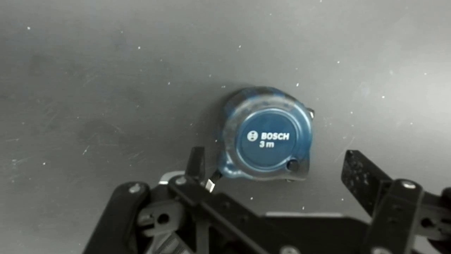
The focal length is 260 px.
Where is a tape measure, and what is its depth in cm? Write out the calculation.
Position in the image: (265, 139)
Endpoints: (262, 180), (270, 87)
Size in pixels = √((270 - 262)² + (180 - 87)²) = 93 px
Actual size ≈ 5.8 cm
Depth = focal length × actual size / size in pixels = 260 × 5.8 / 93 = 16.2 cm
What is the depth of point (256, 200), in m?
0.209
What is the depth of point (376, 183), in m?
0.127
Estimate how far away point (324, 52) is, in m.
0.186
